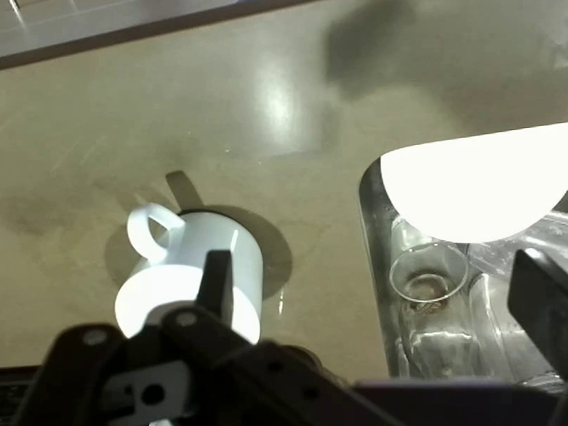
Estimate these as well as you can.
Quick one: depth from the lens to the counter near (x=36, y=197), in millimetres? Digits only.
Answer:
361
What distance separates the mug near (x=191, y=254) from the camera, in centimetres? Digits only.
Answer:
30.5
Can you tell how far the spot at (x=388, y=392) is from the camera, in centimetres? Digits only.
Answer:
9.4
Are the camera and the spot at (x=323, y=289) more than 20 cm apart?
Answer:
Yep
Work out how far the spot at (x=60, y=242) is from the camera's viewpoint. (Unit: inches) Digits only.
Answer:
15.1
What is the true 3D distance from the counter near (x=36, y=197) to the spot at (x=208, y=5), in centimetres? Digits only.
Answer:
18.0
